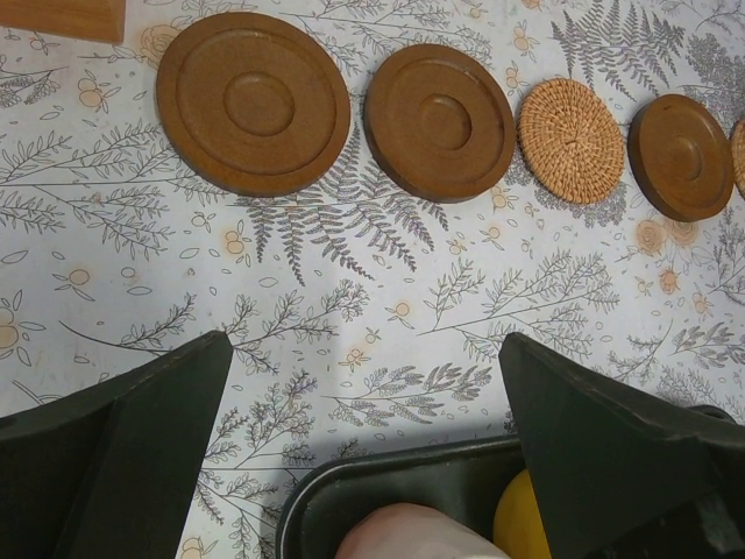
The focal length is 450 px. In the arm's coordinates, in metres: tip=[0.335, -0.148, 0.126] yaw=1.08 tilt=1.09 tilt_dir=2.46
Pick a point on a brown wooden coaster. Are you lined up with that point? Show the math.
Brown wooden coaster: pixel (679, 146)
Going straight down, the gripper lands at: (297, 352)
Offset right in the picture ≈ 0.313 m
Offset up in the picture ≈ 0.174 m
Picture right, in the arm's axes = (cos(yaw), sin(yaw)) = (cos(1.08), sin(1.08)) = (0.471, 0.882)
Picture up, in the arm's axes = (-sin(yaw), cos(yaw)) = (-0.882, 0.471)
Move = offset right * picture right + offset up * picture up = 0.313 * (0.471, 0.882) + 0.174 * (-0.882, 0.471) = (-0.006, 0.358) m
Goal = tip + move = (0.335, -0.148) + (-0.006, 0.358) = (0.329, 0.210) m
Length of the move = sqrt((-0.006)^2 + 0.358^2) = 0.358 m
Lined up (within 0.02 m)? 0.358 >= 0.02, so no
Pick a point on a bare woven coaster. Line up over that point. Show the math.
Bare woven coaster: pixel (570, 134)
Going straight down, the gripper lands at: (297, 352)
Offset right in the picture ≈ 0.200 m
Offset up in the picture ≈ 0.165 m
Picture right, in the arm's axes = (cos(yaw), sin(yaw)) = (cos(1.08), sin(1.08)) = (0.471, 0.882)
Picture up, in the arm's axes = (-sin(yaw), cos(yaw)) = (-0.882, 0.471)
Move = offset right * picture right + offset up * picture up = 0.200 * (0.471, 0.882) + 0.165 * (-0.882, 0.471) = (-0.051, 0.254) m
Goal = tip + move = (0.335, -0.148) + (-0.051, 0.254) = (0.284, 0.106) m
Length of the move = sqrt((-0.051)^2 + 0.254^2) = 0.259 m
Lined up before moving (within 0.02 m)? 0.259 >= 0.02, so no
